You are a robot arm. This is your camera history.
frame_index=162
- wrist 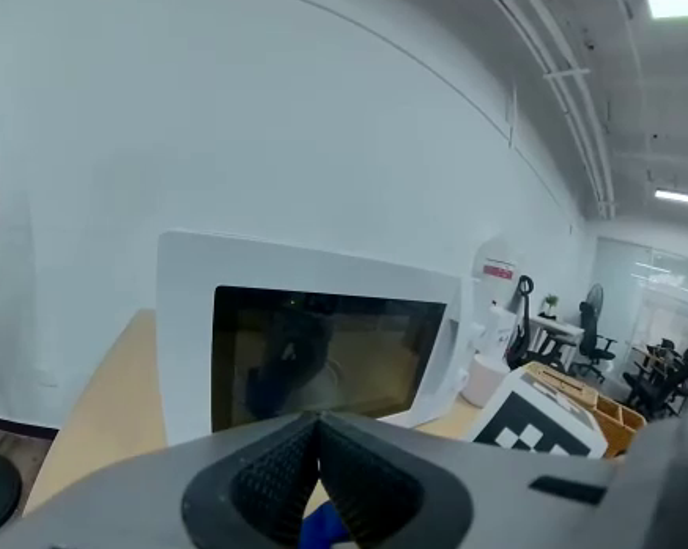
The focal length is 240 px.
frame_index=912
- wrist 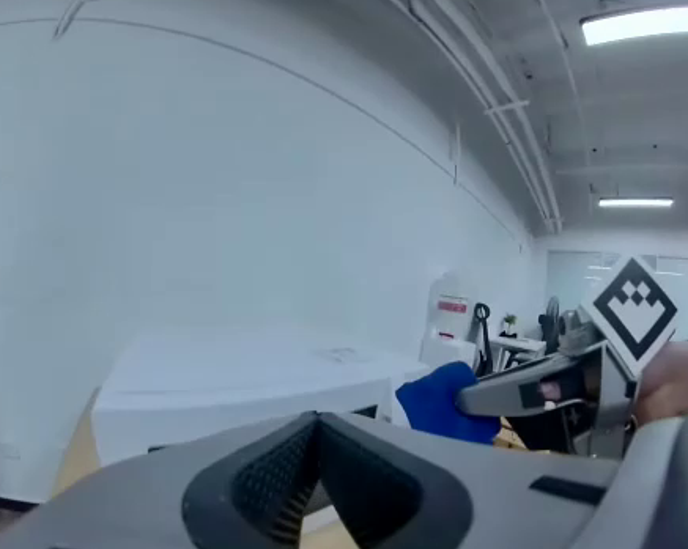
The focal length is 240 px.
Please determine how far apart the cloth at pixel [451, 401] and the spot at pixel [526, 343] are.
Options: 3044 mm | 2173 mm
3044 mm
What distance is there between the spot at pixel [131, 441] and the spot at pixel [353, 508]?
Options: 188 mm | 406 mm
188 mm
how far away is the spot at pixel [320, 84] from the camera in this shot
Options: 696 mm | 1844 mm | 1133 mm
1133 mm
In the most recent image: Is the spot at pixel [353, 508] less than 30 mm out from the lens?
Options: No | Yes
No
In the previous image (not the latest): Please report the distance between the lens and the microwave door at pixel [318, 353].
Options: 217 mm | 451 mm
217 mm
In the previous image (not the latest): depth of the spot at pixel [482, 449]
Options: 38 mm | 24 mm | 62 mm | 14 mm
62 mm
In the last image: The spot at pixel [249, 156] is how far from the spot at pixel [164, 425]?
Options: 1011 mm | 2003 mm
1011 mm
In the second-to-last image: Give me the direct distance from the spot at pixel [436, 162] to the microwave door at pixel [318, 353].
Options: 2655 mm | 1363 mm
1363 mm
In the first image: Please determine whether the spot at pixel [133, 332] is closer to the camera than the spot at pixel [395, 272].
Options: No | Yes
No
